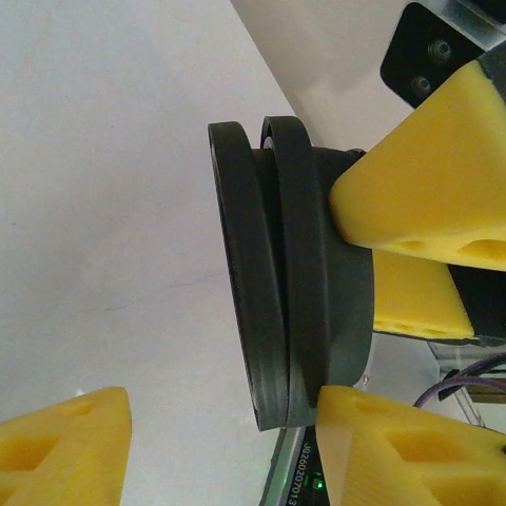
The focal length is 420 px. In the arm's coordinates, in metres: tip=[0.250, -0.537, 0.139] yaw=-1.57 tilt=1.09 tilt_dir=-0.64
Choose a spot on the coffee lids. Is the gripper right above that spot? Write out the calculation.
Coffee lids: pixel (300, 274)
Spot straight below the gripper: (8, 404)
Gap right in the picture ~ -0.002 m
Gap up in the picture ~ 0.026 m
Picture right, in the arm's axes = (cos(yaw), sin(yaw)) = (cos(-1.57), sin(-1.57)) = (0.001, -1.000)
Picture up, in the arm's axes = (-sin(yaw), cos(yaw)) = (1.000, 0.001)
Move = gap right * picture right + gap up * picture up = -0.002 * (0.001, -1.000) + 0.026 * (1.000, 0.001) = (0.026, 0.002) m
Target = tip + move = (0.250, -0.537) + (0.026, 0.002) = (0.276, -0.535) m
Length of the move = sqrt(0.026**2 + 0.002**2) = 0.026 m
Lined up (within 0.02 m)? 0.026 >= 0.02, so no
